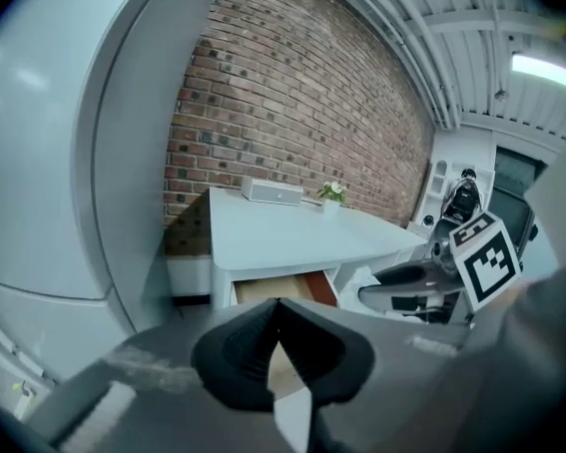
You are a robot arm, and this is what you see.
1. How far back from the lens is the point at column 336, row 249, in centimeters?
32.9 cm or so.
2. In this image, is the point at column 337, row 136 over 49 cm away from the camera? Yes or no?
yes
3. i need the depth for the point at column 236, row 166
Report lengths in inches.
The point at column 236, row 166 sits about 26.2 in away.
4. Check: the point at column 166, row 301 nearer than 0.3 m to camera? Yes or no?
no
